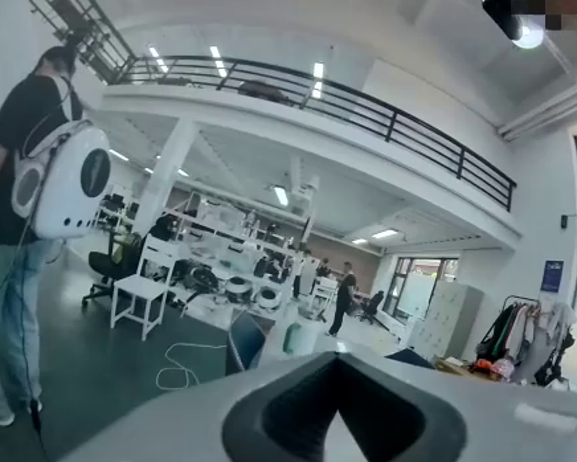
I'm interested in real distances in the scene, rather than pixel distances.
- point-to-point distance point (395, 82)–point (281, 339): 391 centimetres
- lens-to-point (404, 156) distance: 212 centimetres
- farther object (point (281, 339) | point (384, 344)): point (384, 344)
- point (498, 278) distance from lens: 212 centimetres
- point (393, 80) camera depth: 267 centimetres
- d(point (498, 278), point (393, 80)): 381 centimetres
